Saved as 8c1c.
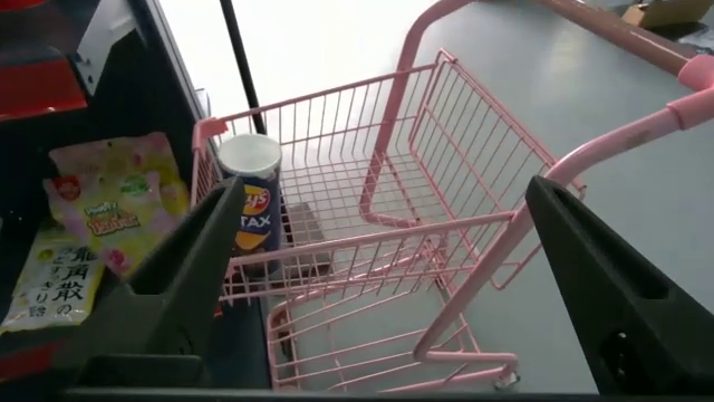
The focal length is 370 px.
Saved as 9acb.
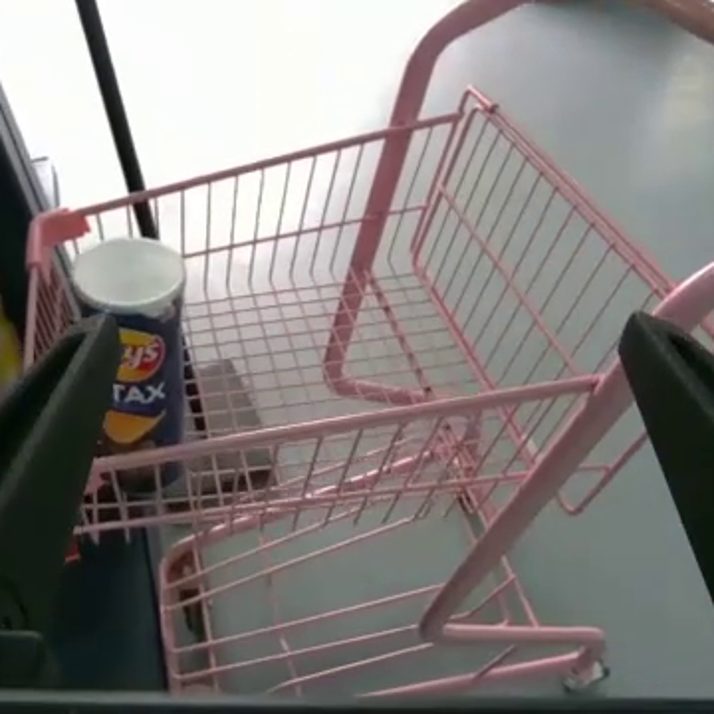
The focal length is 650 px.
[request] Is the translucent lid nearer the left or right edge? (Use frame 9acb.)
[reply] left
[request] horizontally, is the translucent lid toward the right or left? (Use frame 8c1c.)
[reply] left
